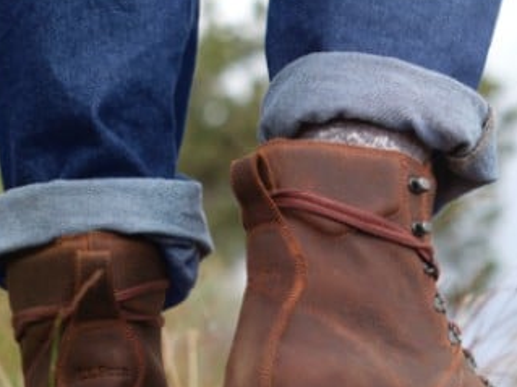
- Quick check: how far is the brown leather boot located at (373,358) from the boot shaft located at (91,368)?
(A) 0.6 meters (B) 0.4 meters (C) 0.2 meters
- C
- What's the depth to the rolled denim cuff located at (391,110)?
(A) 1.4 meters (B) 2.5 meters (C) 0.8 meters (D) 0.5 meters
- A
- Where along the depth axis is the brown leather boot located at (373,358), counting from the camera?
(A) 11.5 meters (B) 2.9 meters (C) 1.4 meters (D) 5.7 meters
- C
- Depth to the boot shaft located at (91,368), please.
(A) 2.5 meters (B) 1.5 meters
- B
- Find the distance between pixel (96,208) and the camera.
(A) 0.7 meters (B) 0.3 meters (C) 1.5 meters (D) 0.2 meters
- C
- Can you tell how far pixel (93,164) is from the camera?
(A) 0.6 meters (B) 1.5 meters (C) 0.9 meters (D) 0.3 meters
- B
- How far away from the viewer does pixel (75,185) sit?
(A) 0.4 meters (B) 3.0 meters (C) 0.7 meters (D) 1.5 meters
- D
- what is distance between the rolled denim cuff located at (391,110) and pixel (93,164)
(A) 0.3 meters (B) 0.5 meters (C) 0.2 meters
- C
